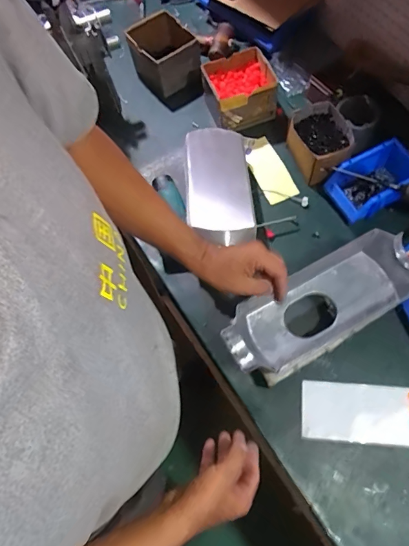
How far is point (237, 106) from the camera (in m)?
0.91
